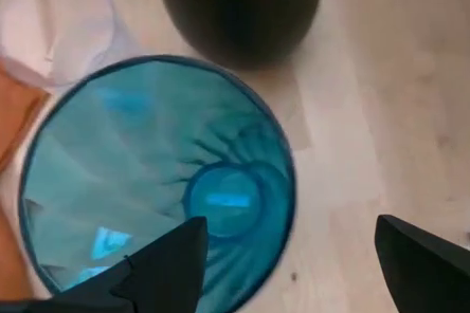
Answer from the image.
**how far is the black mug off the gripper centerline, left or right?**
2 cm to the left

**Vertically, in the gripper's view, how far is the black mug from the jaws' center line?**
7 cm up

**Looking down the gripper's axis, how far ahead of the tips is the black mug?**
roughly 11 cm

